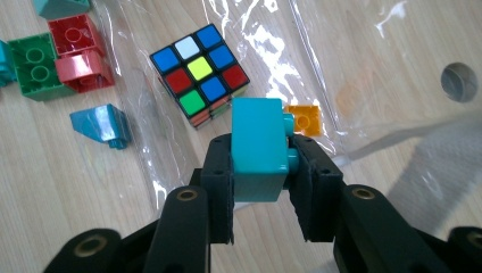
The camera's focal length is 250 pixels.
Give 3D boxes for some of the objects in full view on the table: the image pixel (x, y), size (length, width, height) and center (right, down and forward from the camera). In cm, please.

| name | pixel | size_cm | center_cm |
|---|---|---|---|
| blue sloped toy block | [105, 123] | [3.6, 3.5, 3.2] | [-11.4, -0.4, 20.8] |
| red toy block | [86, 72] | [3.5, 2.2, 3.2] | [-13.1, -5.4, 21.2] |

